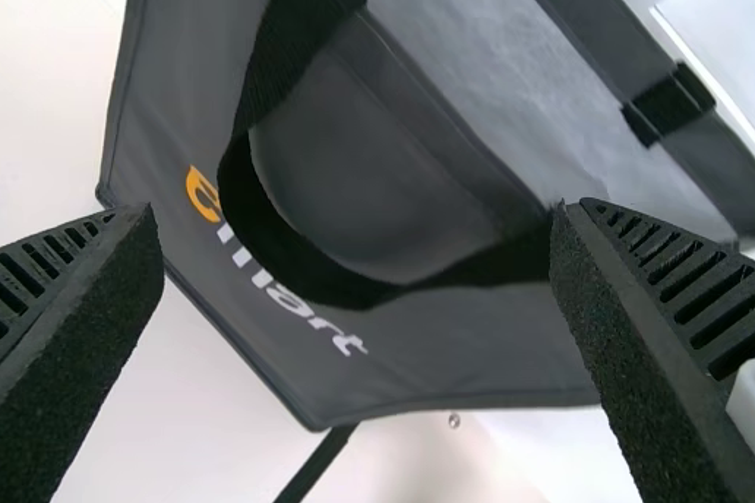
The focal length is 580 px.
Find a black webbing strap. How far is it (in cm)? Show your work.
Pixel: (678, 100)
Edges: (652, 87), (682, 126)
Size in pixels = sqrt((682 - 652)^2 + (126 - 87)^2) = 49 px
Physical size ≈ 2.4 cm
Depth = focal length * physical size / size in pixels = 580 * 2.4 / 49 = 28.4 cm
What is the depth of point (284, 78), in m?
0.20
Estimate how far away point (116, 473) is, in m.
0.43
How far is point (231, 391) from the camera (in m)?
0.49
